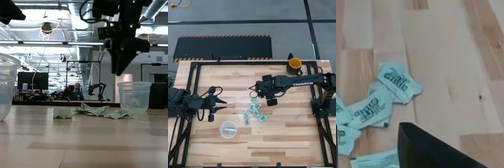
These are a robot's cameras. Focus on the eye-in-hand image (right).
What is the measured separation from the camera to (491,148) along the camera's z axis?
0.36 meters

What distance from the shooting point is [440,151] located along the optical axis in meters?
0.09

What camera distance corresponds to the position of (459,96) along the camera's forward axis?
0.40 m

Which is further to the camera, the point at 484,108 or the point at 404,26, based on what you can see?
the point at 404,26

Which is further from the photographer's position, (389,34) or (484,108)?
(389,34)

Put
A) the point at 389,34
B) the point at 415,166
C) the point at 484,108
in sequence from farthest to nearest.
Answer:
the point at 389,34, the point at 484,108, the point at 415,166

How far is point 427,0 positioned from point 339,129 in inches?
10.80

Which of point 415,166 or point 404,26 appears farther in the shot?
point 404,26

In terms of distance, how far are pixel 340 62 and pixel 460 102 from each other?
162 mm

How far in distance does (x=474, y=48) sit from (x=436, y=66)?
6.1 centimetres

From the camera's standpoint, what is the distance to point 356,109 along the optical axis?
377 millimetres

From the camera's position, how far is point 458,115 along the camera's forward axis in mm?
386

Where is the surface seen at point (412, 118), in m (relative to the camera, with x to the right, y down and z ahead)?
(-0.011, 0.039, 0.378)

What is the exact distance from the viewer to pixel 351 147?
34.0 cm

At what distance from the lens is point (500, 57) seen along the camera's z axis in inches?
17.79

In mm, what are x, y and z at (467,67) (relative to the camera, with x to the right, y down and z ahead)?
(56, -20, 436)

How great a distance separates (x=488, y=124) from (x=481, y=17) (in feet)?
0.63

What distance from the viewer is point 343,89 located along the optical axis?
0.40m

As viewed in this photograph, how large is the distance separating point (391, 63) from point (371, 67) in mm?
27

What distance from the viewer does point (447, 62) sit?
0.44 m

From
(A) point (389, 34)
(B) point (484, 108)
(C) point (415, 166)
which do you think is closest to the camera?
(C) point (415, 166)

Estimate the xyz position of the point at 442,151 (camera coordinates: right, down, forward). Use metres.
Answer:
(0.005, 0.017, 0.087)

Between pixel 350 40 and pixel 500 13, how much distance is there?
223 millimetres
